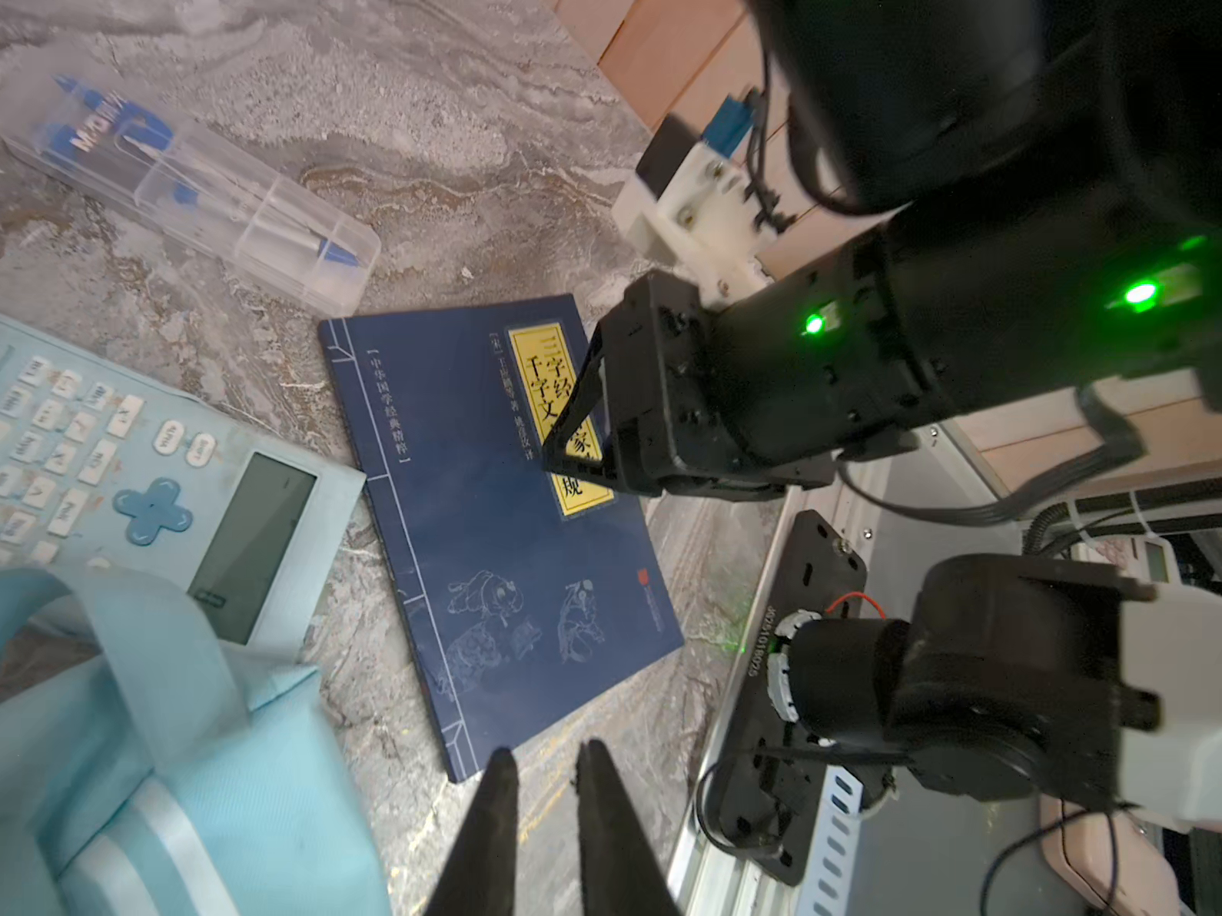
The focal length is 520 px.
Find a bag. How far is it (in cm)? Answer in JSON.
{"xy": [150, 789], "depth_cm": 13.5}
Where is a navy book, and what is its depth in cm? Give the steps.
Pixel: (529, 587)
Edge pixels: (449, 310), (567, 713)
Apparent size = √((567 - 449)² + (713 - 310)²) = 420 px
Actual size ≈ 18.7 cm
Depth = focal length × actual size / apparent size = 520 × 18.7 / 420 = 23.2 cm
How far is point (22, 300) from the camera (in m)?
0.178
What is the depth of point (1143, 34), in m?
0.081
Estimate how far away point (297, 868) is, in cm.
14.8
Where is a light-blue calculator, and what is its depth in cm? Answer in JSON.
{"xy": [6, 453], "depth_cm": 15.6}
